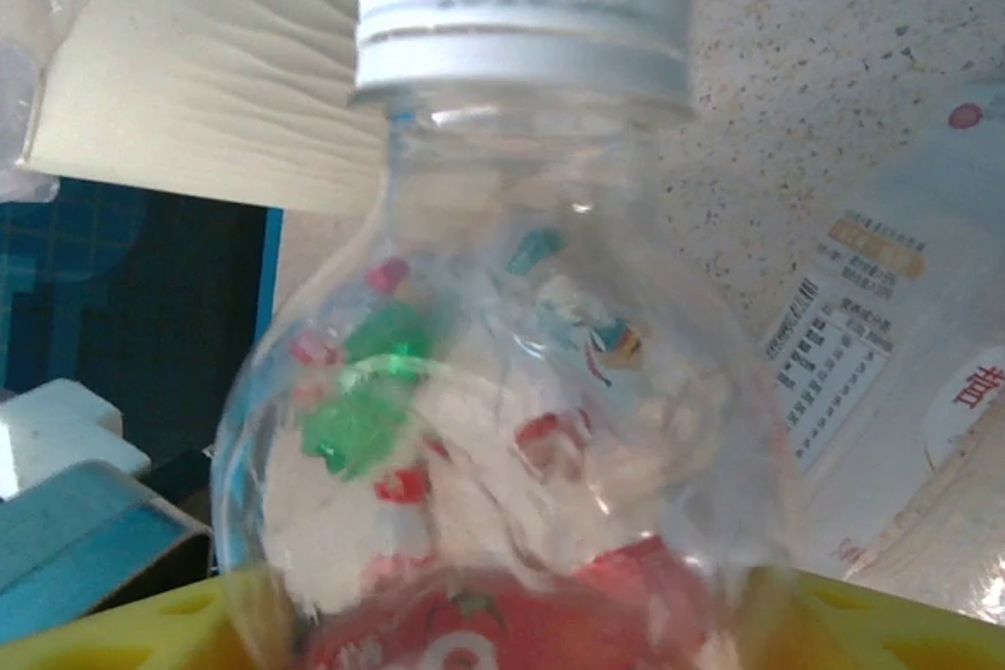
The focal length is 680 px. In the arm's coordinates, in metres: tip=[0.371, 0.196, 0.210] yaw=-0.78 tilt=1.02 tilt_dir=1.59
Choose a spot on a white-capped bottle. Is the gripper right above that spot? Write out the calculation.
White-capped bottle: pixel (499, 504)
Spot straight below the gripper: (970, 525)
Error right in the image ≈ 0.016 m (measured parallel to the ground, though from here the point appears left of the landing spot)
Error up in the image ≈ 0.015 m
Image right, in the arm's axes = (cos(yaw), sin(yaw)) = (cos(-0.78), sin(-0.78)) = (0.711, -0.703)
Image up, in the arm's axes = (-sin(yaw), cos(yaw)) = (0.703, 0.711)
Move = error right × image right + error up × image up = 0.016 × (0.711, -0.703) + 0.015 × (0.703, 0.711) = (0.022, -0.001) m
New position = tip + move = (0.371, 0.196) + (0.022, -0.001) = (0.393, 0.195) m
Length of the move = √(0.022² + (-0.001)²) = 0.022 m
Lined up (within 0.02 m)? 0.022 ≥ 0.02, so no
